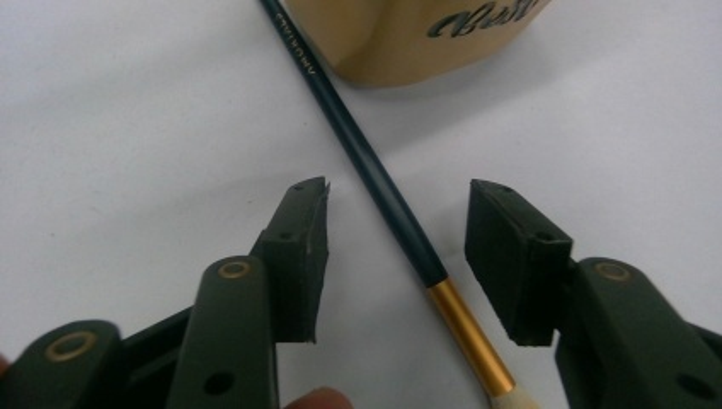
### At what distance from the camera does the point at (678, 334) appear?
Approx. 52 mm

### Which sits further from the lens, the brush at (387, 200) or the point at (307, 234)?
The brush at (387, 200)

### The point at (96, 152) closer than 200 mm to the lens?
Yes

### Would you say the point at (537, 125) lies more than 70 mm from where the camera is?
Yes

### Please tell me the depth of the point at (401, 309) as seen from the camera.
Approx. 108 mm

